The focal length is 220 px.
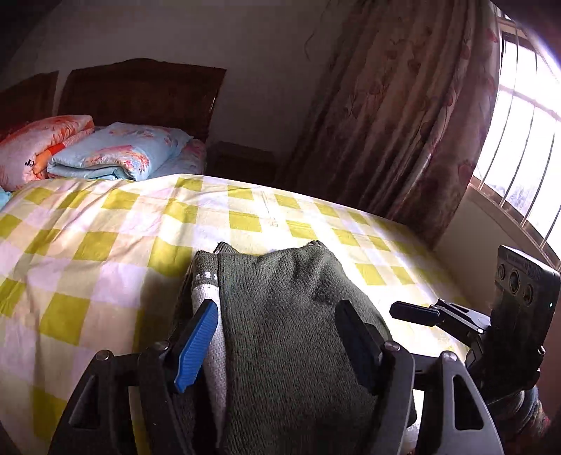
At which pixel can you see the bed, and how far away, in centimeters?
[105,244], 22.6 centimeters

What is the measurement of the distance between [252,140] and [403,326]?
1.717 m

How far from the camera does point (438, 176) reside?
62.5cm

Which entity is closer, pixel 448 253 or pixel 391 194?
pixel 448 253

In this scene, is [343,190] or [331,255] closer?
[331,255]

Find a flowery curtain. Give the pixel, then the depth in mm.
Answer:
[403, 122], 674 mm

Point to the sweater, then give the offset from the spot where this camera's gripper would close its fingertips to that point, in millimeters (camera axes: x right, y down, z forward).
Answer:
(291, 315), offset (14, 32, 63)

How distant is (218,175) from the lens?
4.848ft

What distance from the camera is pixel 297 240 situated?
399 millimetres

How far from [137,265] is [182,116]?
153.8 cm

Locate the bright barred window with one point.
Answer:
[526,139]

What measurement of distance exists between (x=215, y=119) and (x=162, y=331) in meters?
1.717

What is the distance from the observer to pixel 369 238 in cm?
51.9

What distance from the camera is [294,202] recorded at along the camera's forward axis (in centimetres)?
52.4

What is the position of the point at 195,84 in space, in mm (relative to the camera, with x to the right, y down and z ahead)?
(-589, -1162, 1176)

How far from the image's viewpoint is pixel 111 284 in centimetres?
19.1

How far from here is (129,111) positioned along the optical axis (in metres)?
1.115

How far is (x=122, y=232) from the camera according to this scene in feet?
0.829

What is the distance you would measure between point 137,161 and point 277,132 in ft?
4.195

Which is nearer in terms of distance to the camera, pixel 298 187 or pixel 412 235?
pixel 412 235

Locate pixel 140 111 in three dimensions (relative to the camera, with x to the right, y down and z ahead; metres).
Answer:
(-1.019, -0.992, 1.150)
